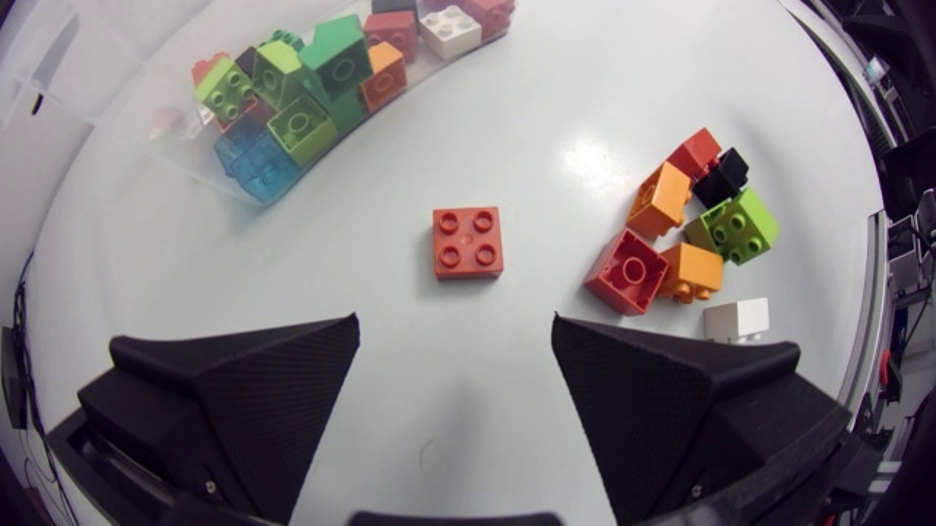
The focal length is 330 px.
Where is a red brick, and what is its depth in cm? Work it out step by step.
Location: (468, 240)
Edges: (431, 244), (500, 240)
Apparent size = sqrt((500 - 431)^2 + (244 - 240)^2) = 69 px
Physical size: about 3.2 cm
Depth = focal length * physical size / apparent size = 330 * 3.2 / 69 = 15.3 cm
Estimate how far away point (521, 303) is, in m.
0.163
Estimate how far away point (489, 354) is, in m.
0.156
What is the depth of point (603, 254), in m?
0.160
